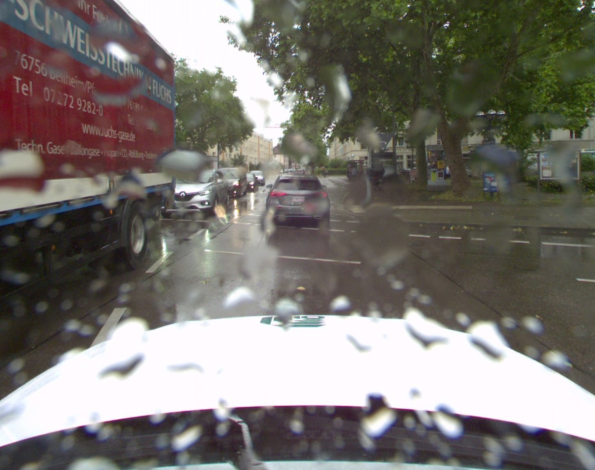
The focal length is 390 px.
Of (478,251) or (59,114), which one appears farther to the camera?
(478,251)

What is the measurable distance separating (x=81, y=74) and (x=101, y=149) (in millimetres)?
925

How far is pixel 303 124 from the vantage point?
3976 cm

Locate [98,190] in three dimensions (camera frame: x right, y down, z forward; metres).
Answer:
(-2.42, -0.53, 4.70)

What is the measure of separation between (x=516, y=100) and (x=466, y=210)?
1257 cm

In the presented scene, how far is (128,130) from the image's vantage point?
5.56 m

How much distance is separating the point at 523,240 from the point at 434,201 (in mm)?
9523

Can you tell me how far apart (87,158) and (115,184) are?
843mm

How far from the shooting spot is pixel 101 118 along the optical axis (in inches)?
181

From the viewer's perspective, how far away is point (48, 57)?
3.34 metres

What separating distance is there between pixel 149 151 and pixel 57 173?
2741 mm

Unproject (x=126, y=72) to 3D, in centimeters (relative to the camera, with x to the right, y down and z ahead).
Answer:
(-246, -229, 524)

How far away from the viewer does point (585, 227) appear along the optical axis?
10.3 m

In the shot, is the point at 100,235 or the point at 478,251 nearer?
the point at 100,235

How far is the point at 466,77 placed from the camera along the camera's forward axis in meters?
26.4

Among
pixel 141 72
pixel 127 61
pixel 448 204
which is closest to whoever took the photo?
pixel 127 61

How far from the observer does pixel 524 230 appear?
10639 millimetres

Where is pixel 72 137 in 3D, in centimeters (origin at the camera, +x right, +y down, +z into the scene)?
(-240, -102, 400)

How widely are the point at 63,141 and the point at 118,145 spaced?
1.41 m

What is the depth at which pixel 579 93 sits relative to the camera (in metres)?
36.7

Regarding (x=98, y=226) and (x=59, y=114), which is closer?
(x=59, y=114)

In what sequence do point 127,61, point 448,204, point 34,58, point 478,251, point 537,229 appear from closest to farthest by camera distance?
1. point 34,58
2. point 127,61
3. point 478,251
4. point 537,229
5. point 448,204

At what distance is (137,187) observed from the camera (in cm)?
591
